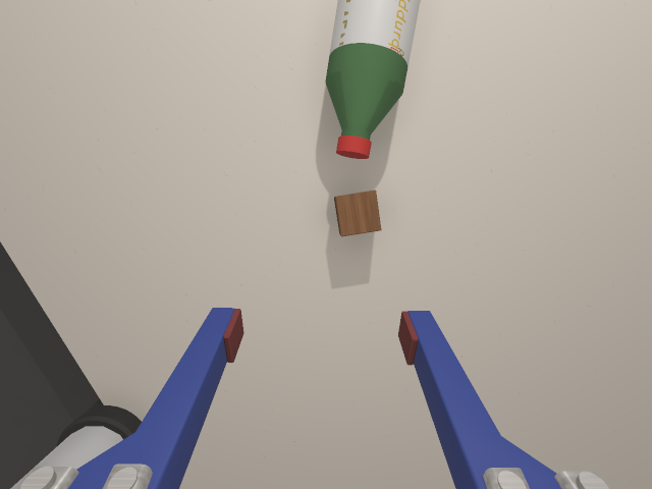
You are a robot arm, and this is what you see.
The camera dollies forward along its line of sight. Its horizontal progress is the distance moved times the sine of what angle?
7 deg
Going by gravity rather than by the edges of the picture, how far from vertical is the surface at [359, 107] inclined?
60 deg
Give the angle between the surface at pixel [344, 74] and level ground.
44 deg
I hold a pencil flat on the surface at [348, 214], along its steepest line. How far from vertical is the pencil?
90 deg
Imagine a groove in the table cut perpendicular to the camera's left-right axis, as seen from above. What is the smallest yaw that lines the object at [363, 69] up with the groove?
13 deg
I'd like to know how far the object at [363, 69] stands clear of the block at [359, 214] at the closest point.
2.9 cm
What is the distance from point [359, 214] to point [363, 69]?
11.5 cm
